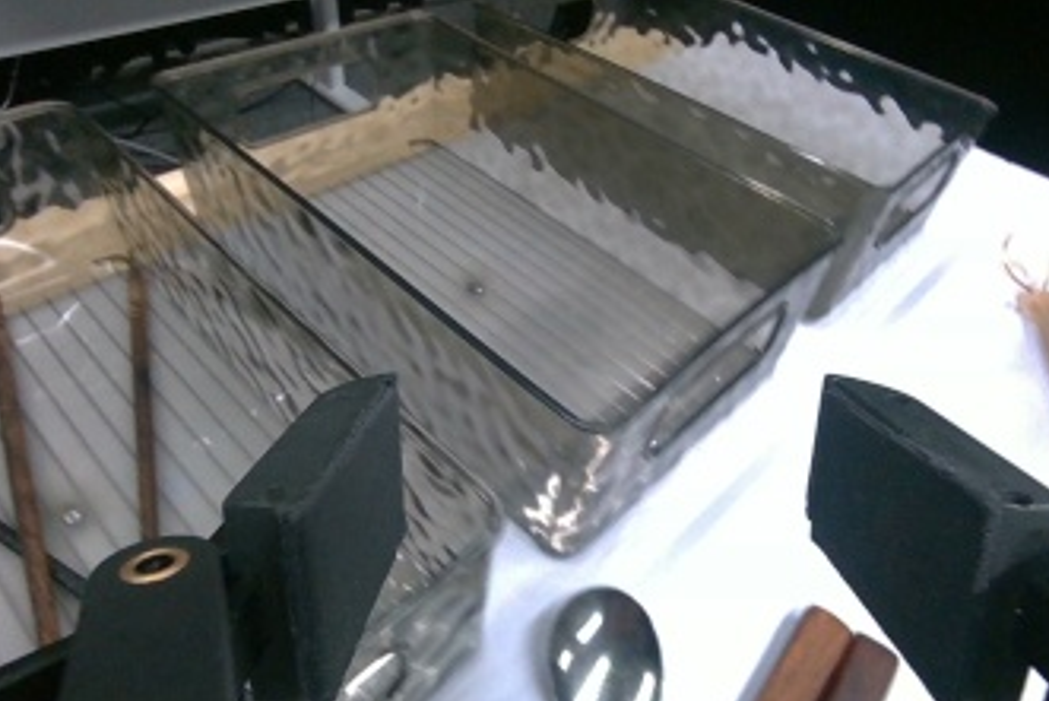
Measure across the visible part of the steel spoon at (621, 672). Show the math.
Physical size ≈ 3.4 cm
Edges: (553, 672), (660, 672)
Size in the image = 660 − 553 = 107 px
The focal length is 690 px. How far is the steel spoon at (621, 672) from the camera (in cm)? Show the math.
Depth = focal length × physical size ÷ size in the image = 690 × 3.4 ÷ 107 = 21.9 cm
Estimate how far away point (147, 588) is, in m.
0.060
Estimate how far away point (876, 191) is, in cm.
28.9
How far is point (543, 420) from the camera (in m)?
0.200
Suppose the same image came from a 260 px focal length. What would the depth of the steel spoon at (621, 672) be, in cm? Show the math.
Depth = focal length × physical size ÷ size in the image = 260 × 3.4 ÷ 107 = 8.3 cm
